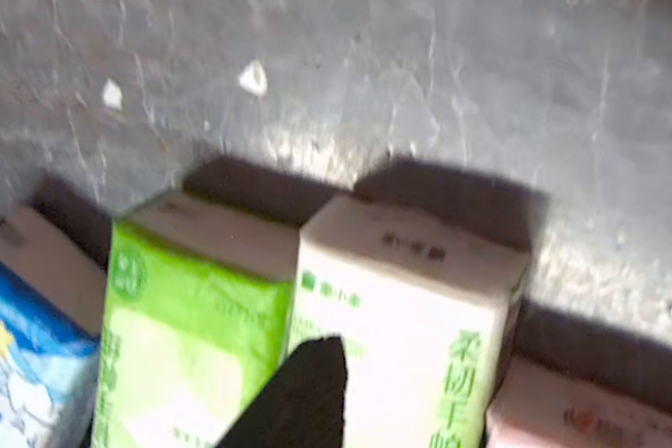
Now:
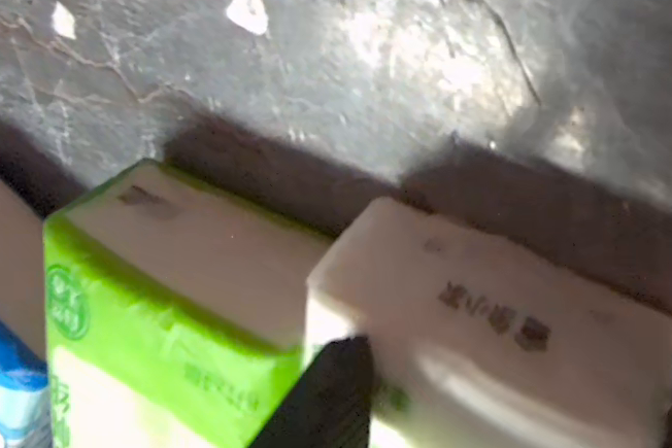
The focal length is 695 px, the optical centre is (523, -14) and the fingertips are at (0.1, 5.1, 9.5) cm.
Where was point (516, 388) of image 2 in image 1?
[426, 276]
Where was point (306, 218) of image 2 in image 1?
[284, 217]
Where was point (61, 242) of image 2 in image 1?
[126, 232]
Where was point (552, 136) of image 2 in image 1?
[449, 144]
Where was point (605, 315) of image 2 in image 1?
[478, 247]
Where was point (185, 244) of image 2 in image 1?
[211, 229]
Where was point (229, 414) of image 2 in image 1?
[244, 332]
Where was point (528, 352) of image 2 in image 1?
[433, 261]
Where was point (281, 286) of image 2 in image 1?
[278, 250]
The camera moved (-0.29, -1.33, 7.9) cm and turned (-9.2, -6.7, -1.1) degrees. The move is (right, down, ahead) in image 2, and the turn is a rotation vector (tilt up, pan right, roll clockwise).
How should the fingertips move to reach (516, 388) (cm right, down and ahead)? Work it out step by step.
In image 1: (426, 276)
Lens distortion: small
With the camera's turn undone = (426, 276) rotated by (9.2, 6.7, 1.1) degrees = (507, 149)
Parallax in y = 149 - 388 = -239 px
Pixels from centre = 149 - (-14) = 163 px
Depth = (focal length × move down - pixels from centre × move ahead) / parallax = (695 × (-1.33) - 163 × 7.9) / (-239) = (-924.35 - 1287.7) / (-239) = -2212.05 / (-239) = 9.3 cm
Right of the camera ≈ -0.1 cm
Down from the camera ≈ 5.0 cm
From the fingertips = (right, down, depth) - fingertips = (-0.1, 5.0, 9.3) - (0.1, 5.1, 9.5) = (-0.2, -0.1, -0.2) cm
Between the fingers? yes
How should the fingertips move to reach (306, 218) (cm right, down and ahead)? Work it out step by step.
In image 1: (284, 217)
Lens distortion: small
With the camera's turn undone = (284, 217) rotated by (9.2, 6.7, 1.1) degrees = (376, 90)
Parallax in y = 90 - 218 = -128 px
Pixels from centre = 90 - (-14) = 104 px
Depth = (focal length × move down - pixels from centre × move ahead) / parallax = (695 × (-1.33) - 104 × 7.9) / (-128) = (-924.35 - 821.6) / (-128) = -1745.95 / (-128) = 13.6 cm
Right of the camera ≈ -4.3 cm
Down from the camera ≈ 4.3 cm
From the fingertips = (right, down, depth) - fingertips = (-4.3, 4.3, 13.6) - (0.1, 5.1, 9.5) = (-4.4, -0.8, 4.1) cm
Between the fingers? no
